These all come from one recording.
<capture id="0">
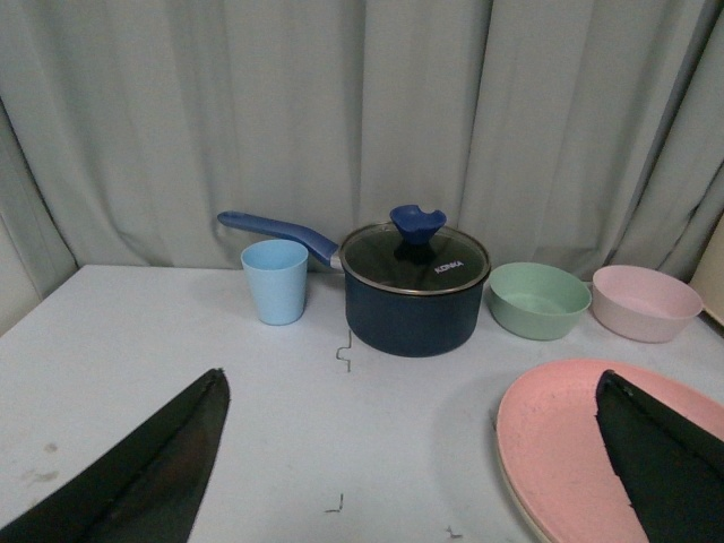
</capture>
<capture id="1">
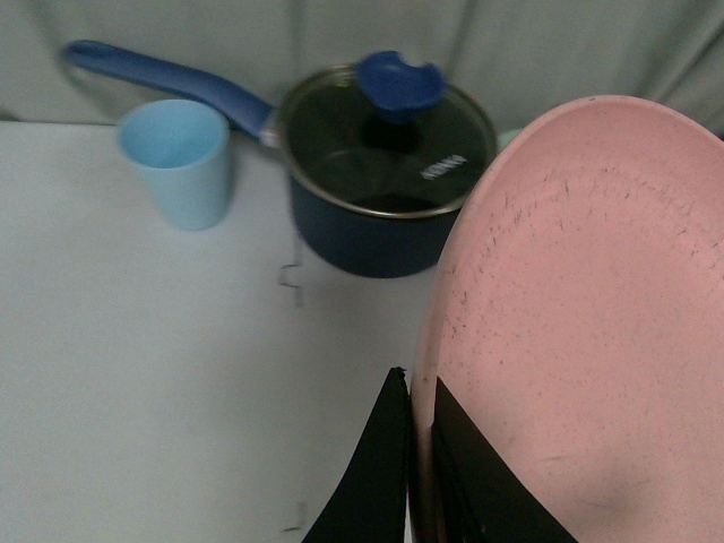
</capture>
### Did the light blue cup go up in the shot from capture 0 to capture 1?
Yes

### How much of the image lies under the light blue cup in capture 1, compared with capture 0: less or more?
More

